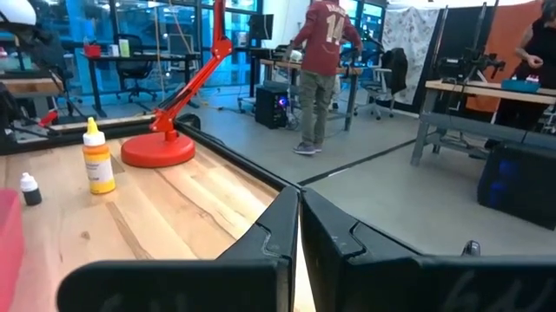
Prompt: Compute the real length of the yellow bottle. (Unit: cm) Roughly is fine. Reply in plain English.
Response: I'd say 12 cm.

Prompt: Checking: how far is the yellow bottle from my camera right now (cm)? Roughly is fine. Reply in plain English.
Response: It's roughly 43 cm from the lens.

Prompt: Find the distance between the yellow bottle located at (97, 157) and the white cap located at (28, 185). (Unit: cm) Roughly is fine. Reply in plain English.
Response: Close to 10 cm.

